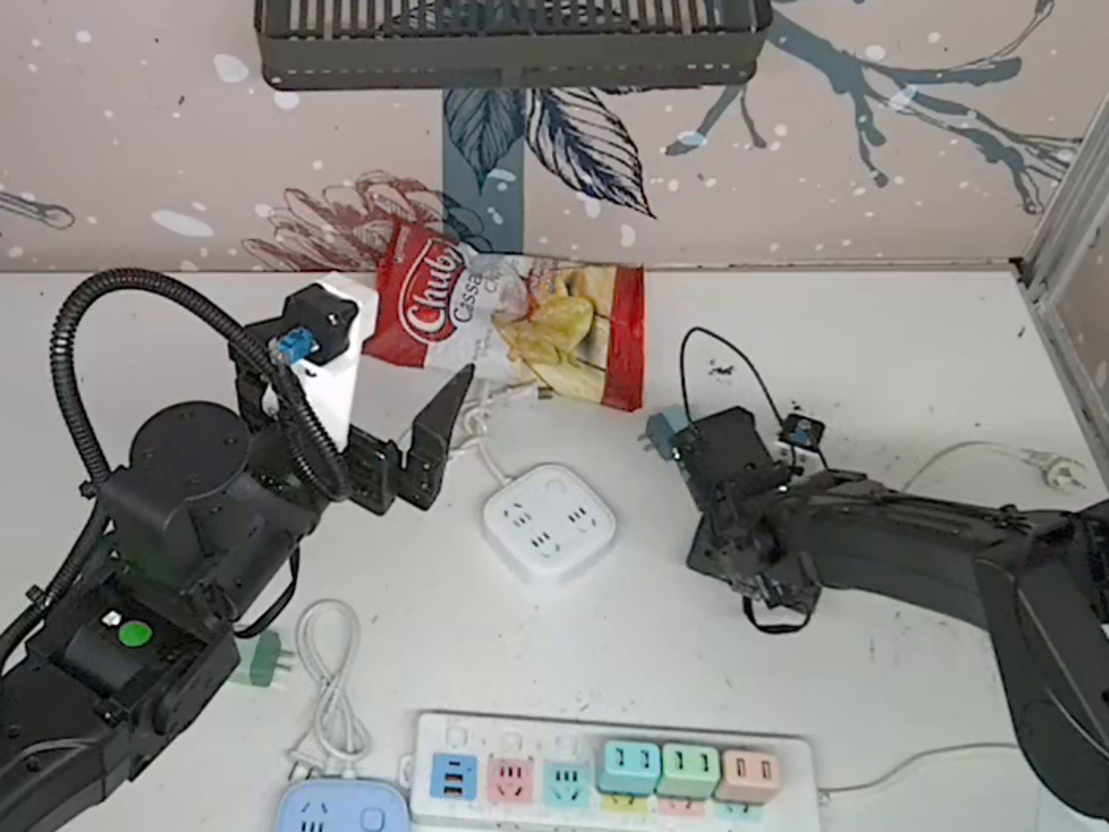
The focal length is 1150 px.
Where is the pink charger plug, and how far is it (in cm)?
(750, 775), 81.8 cm
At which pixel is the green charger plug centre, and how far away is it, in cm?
(688, 772), 81.8 cm
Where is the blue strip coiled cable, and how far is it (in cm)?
(340, 733), 90.3 cm
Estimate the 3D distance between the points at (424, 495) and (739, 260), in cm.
72.6
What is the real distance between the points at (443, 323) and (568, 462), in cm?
18.3
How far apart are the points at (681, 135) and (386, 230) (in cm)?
31.9
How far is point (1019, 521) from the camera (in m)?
0.59
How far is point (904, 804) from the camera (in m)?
0.88
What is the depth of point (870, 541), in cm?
65.5
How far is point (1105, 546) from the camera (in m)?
0.57
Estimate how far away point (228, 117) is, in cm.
113.4
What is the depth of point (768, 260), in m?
1.27
